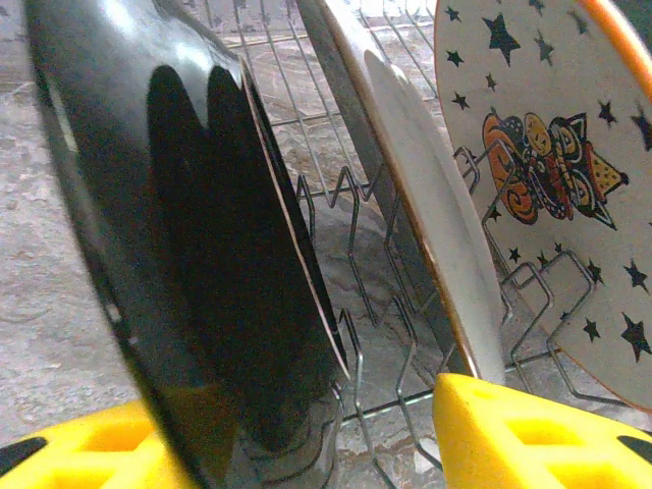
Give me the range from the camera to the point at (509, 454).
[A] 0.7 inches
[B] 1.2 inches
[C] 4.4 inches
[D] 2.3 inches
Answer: D
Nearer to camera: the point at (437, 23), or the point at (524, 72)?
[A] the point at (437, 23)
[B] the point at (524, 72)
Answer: B
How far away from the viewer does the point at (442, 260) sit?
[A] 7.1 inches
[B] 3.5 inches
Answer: B
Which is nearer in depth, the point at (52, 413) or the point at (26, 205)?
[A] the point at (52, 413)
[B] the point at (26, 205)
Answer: A
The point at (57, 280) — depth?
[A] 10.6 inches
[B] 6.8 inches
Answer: A
